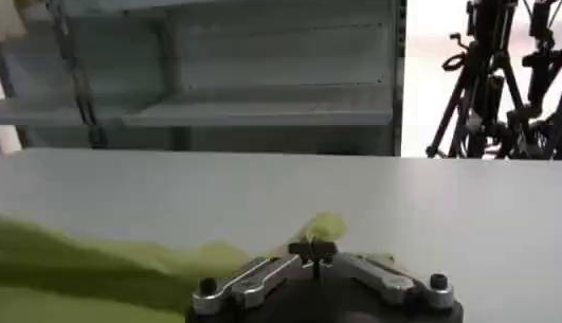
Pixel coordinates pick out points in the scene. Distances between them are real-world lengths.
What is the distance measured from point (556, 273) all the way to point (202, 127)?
1380 millimetres

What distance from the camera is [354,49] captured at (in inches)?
48.77

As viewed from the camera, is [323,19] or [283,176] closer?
[283,176]

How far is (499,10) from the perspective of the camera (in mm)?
811

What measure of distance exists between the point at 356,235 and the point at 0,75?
2047 millimetres

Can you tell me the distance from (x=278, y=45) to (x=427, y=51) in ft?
1.76

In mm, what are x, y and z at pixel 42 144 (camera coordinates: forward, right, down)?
(1764, -1172, -82)

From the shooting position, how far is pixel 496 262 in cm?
28.3

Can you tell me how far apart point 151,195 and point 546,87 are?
1.07m

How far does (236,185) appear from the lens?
473 mm

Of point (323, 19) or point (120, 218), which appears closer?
point (120, 218)

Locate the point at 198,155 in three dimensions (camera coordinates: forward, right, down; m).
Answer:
(0.598, -0.139, -0.010)

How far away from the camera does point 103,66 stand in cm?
121.6

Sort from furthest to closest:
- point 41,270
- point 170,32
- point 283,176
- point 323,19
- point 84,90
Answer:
point 170,32 > point 323,19 > point 84,90 > point 283,176 > point 41,270

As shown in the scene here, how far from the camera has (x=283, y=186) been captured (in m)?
0.45

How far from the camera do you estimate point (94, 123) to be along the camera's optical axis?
1114 mm

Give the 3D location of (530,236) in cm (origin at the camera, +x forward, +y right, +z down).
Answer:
(30.8, 23.7, 7.1)

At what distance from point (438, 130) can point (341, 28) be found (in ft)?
1.67

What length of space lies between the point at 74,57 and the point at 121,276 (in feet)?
3.13

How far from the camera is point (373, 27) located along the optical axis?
1.20m

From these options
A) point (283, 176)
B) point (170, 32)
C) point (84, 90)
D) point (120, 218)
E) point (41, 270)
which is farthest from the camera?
point (170, 32)

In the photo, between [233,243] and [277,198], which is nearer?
[233,243]

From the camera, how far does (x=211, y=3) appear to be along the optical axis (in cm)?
133.0
